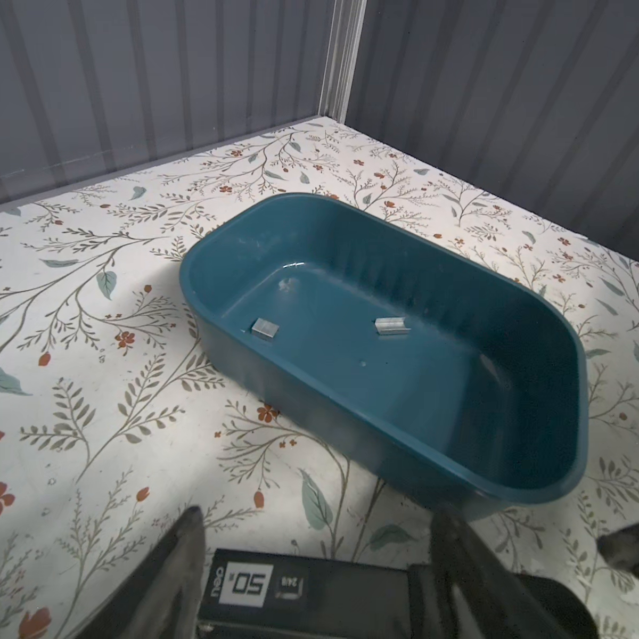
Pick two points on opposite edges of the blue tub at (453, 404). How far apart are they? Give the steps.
Real size ≈ 24.2 cm
Edge pixels: (209, 234), (584, 463)
Size in the image = √((584 - 209)² + (463 - 234)²) = 439 px
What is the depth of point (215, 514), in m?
0.19
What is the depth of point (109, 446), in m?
0.20
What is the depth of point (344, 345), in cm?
28.0
